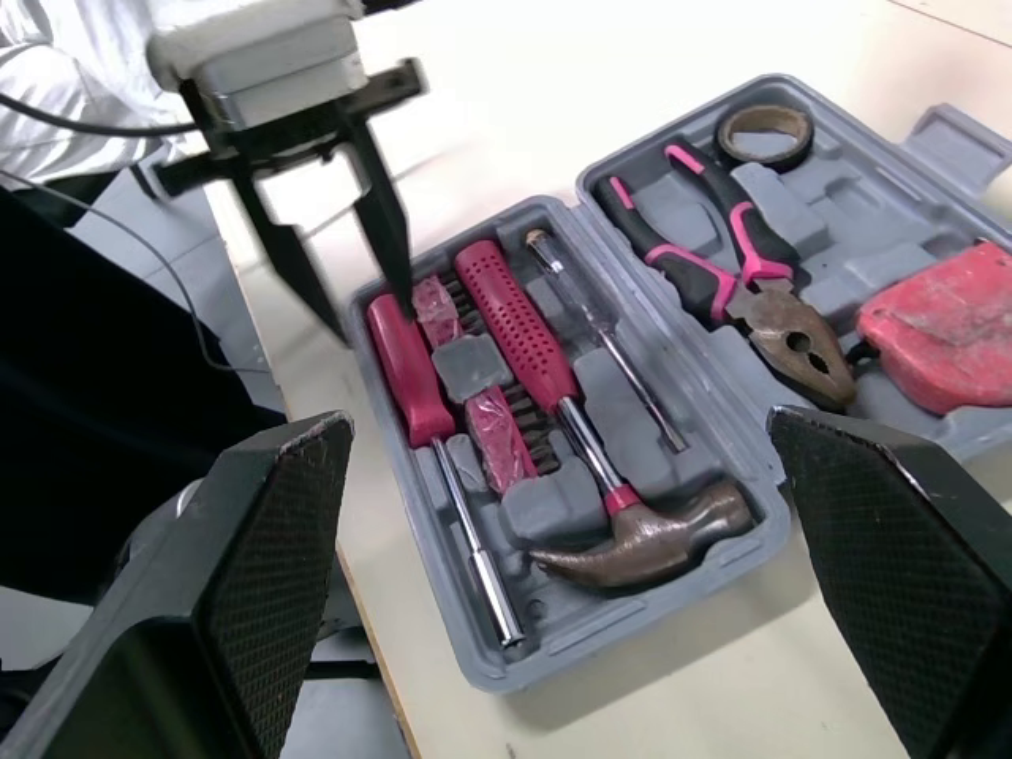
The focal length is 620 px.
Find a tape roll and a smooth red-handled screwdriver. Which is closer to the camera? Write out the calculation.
Tape roll: pixel (729, 141), depth: about 29.8 cm
Smooth red-handled screwdriver: pixel (402, 380), depth: about 27.0 cm
Comparison: 27.0 < 29.8
Closer to the camera: smooth red-handled screwdriver
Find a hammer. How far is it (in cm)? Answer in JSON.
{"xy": [649, 530], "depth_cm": 21.0}
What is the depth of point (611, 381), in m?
0.247
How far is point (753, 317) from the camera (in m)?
0.239
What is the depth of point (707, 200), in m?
0.287
